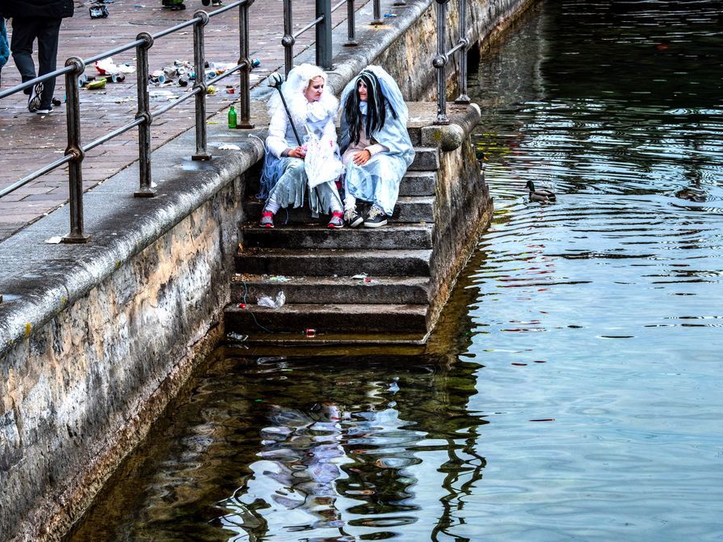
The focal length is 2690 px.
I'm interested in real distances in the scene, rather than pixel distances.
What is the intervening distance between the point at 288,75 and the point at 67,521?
7522mm

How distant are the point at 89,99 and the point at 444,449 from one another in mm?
8839

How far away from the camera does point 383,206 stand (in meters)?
18.1

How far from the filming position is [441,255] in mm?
18890

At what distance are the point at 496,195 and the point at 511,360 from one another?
29.7 ft

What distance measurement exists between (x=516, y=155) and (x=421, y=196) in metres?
9.76

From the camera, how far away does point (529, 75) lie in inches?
1530

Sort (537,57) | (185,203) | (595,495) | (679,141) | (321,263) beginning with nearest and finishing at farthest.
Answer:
1. (595,495)
2. (185,203)
3. (321,263)
4. (679,141)
5. (537,57)

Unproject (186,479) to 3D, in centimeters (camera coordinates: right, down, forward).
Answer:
(-85, 101, 1309)

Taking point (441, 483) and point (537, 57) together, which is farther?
point (537, 57)

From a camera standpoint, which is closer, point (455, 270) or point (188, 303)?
point (188, 303)

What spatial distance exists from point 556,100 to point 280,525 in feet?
76.0

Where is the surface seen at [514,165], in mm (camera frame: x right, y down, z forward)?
(1567, -1083, 27529)

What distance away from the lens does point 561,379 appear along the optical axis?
15.5m

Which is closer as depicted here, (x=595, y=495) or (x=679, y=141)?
(x=595, y=495)

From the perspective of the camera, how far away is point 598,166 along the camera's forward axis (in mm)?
26950

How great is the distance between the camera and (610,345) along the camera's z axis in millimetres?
16592

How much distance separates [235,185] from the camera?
59.0 ft

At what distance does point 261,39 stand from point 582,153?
373cm

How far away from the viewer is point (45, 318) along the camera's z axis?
11.2 metres

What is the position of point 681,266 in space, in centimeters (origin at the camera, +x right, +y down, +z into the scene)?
(236, -4, 1983)

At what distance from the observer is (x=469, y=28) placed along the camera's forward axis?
4119cm

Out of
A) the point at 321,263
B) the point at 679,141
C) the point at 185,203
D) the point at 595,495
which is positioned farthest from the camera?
the point at 679,141
